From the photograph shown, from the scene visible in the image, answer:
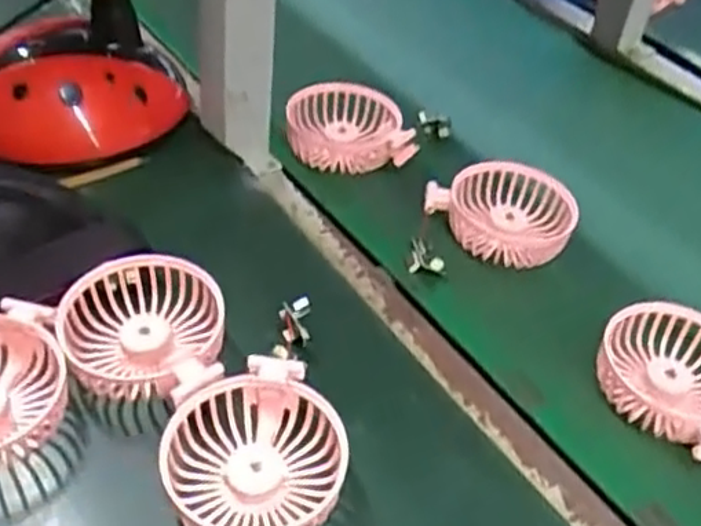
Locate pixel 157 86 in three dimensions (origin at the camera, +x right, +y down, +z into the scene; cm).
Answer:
(-14.2, -13.1, 60.7)

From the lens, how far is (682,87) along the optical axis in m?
0.790

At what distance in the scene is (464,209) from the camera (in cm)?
58.9

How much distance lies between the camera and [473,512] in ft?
1.334

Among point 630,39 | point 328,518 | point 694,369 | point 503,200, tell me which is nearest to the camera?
point 328,518

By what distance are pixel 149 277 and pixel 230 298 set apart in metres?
0.051

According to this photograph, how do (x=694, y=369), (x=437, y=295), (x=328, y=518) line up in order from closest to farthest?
(x=328, y=518) → (x=694, y=369) → (x=437, y=295)

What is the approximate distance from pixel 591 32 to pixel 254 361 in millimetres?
564

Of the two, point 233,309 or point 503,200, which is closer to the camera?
point 233,309

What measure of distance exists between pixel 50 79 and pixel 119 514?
322mm

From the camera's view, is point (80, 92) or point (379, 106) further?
point (379, 106)

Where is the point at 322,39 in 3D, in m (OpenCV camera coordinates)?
(-0.039, -0.317, 1.160)

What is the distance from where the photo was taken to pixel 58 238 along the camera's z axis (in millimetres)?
478

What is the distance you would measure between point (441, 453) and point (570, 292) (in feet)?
0.593

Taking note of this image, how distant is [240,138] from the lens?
1.980 ft

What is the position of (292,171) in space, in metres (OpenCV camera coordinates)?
(-0.044, -0.070, 0.629)

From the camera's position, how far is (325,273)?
50.2 cm

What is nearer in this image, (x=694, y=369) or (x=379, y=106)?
(x=694, y=369)

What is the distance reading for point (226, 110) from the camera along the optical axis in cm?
60.3

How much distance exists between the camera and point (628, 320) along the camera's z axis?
1.665 feet

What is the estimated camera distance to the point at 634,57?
805 mm

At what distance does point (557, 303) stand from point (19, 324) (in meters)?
0.335

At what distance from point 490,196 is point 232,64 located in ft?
0.687
